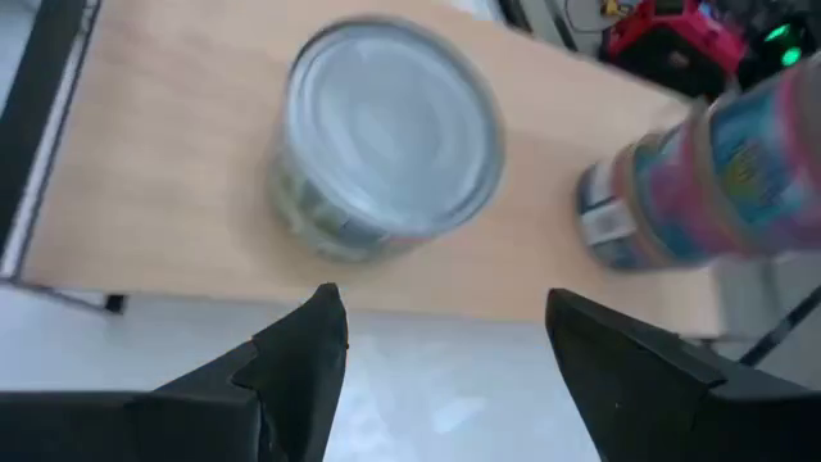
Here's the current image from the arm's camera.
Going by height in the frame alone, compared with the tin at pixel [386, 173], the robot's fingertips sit lower.
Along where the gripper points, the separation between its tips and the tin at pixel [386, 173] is 2.2 in.
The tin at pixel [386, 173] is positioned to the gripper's left.
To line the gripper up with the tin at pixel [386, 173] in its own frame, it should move 0.9 in left and 0.9 in up.
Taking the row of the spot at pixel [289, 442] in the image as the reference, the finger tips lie above it.
